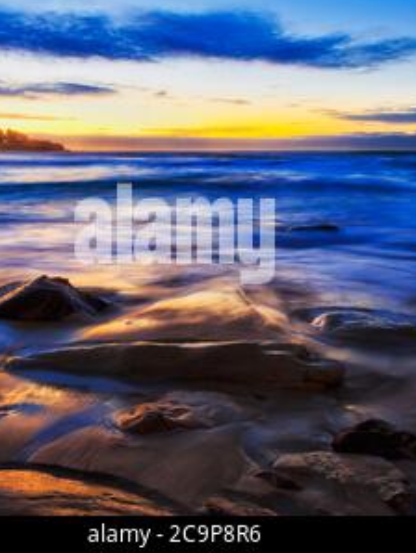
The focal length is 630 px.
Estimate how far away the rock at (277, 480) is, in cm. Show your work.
Opposite edges: (258, 470), (299, 490)
Physical size ~ 15.3 cm
Size in the image = sqrt((299 - 258)**2 + (490 - 470)**2) = 46 px
Depth = focal length * physical size / size in the image = 630 * 15.3 / 46 = 209.5 cm
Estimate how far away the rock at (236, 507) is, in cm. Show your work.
Opposite edges: (202, 505), (278, 514)
Physical size ~ 24.0 cm
Size in the image = sqrt((278 - 202)**2 + (514 - 505)**2) = 77 px
Depth = focal length * physical size / size in the image = 630 * 24.0 / 77 = 196.4 cm
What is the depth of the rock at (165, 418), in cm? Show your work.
Opposite edges: (113, 423), (196, 413)
Physical size ~ 34.6 cm
Size in the image = sqrt((196 - 113)**2 + (423 - 413)**2) = 84 px
Depth = focal length * physical size / size in the image = 630 * 34.6 / 84 = 259.5 cm
